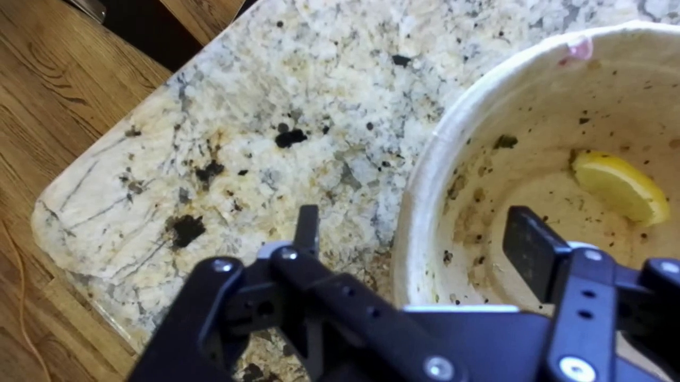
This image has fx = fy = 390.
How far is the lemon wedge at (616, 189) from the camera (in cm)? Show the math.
Real size ~ 2.6 cm
Edge pixels: (606, 205), (633, 166)
Apparent size = sqrt((633 - 606)**2 + (205 - 166)**2) = 47 px
Depth = focal length * real size / apparent size = 390 * 2.6 / 47 = 21.6 cm
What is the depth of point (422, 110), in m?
0.223
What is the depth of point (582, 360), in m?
0.070
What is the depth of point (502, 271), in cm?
22.2
